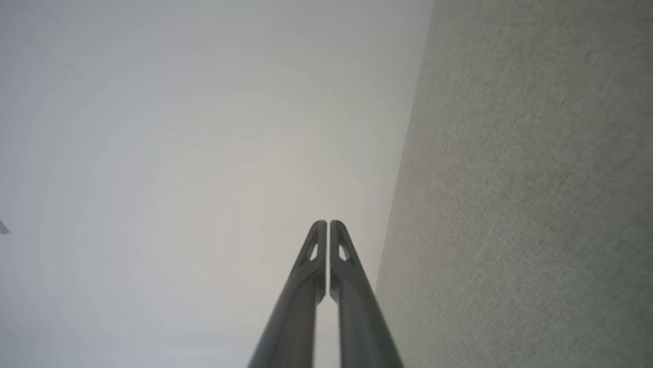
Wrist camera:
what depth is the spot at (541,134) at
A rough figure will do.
14 centimetres.
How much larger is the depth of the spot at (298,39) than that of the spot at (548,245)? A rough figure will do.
By about 32 centimetres.
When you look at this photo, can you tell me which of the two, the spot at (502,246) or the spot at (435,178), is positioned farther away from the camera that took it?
The spot at (435,178) is the farther one.
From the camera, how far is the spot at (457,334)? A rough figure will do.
Around 22 centimetres.
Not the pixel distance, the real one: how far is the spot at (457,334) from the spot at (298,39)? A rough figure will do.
~49 centimetres
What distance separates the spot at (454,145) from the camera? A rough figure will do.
I'd say 22 centimetres.
